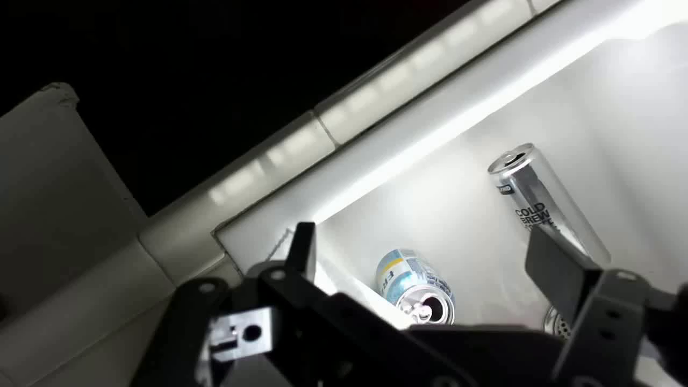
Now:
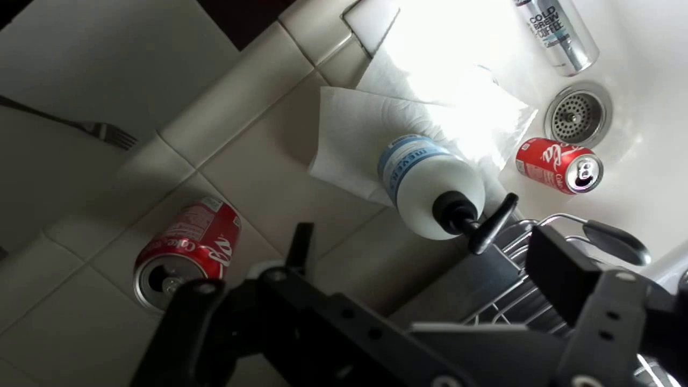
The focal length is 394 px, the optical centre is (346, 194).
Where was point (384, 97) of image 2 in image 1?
hidden
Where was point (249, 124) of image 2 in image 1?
[93, 344]
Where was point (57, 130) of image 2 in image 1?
out of view
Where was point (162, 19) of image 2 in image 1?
[71, 185]
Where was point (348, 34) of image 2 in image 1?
[221, 254]
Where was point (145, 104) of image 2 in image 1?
[38, 271]
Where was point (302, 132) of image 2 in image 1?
hidden
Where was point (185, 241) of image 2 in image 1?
out of view
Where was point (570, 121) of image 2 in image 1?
hidden
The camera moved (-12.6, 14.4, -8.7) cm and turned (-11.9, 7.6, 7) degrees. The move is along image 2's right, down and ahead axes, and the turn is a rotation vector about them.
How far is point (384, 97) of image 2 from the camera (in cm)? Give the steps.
Match in image 1: hidden, so can't triangulate
Depth by eye: about 38.0 cm
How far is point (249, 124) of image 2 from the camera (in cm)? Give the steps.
Match in image 1: (93, 344)
Lens distortion: small
Corrected for the turn = (93, 344) rotated by (11.9, -7.6, -7) degrees = (49, 299)
Disparity in x = 49 - 249 = -200 px
Pixels from centre = 49 - 346 = -297 px
Depth = (focal length * move right - pixels from centre * move ahead) / disparity = (394 * (-12.6) - (-297) * (-8.7)) / (-200) = (-4964.4 - 2583.9) / (-200) = -7548.3 / (-200) = 37.7 cm
